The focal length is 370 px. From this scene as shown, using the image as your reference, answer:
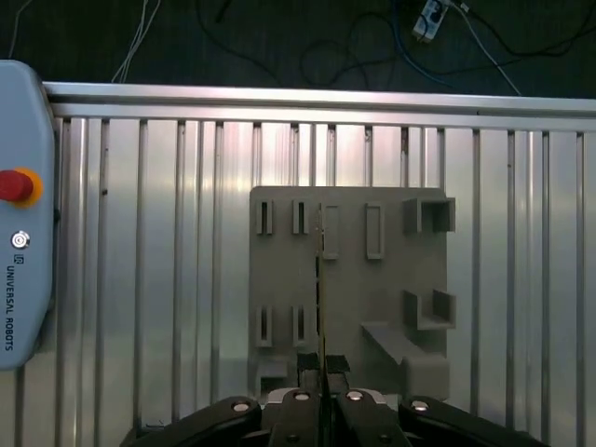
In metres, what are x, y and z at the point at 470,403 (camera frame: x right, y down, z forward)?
(0.187, 0.188, 0.393)

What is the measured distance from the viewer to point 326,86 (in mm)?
1218

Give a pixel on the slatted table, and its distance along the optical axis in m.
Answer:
(168, 280), 0.383 m

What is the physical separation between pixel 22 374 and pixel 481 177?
52.7cm

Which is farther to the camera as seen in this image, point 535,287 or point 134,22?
point 134,22

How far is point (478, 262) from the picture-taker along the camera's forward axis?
1.301 feet

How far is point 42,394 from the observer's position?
374mm

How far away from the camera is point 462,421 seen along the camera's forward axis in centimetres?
9.8

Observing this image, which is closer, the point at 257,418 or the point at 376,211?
the point at 257,418

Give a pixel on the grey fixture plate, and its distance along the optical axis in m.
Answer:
(279, 270), 0.381 m

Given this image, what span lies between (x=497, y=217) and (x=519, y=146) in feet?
0.27

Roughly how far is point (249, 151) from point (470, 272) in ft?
0.89

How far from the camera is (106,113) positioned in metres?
0.38

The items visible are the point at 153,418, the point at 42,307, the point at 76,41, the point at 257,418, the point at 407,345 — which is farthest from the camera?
the point at 76,41

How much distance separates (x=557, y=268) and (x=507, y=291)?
6.2 cm

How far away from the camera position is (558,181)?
15.84 inches

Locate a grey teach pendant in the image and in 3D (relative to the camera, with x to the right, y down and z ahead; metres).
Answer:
(19,214), at (-0.262, -0.013, 0.345)

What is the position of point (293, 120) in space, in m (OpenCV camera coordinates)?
(-0.003, -0.115, 0.393)

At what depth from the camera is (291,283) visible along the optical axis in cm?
38.1

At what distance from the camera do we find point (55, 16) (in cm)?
120.7
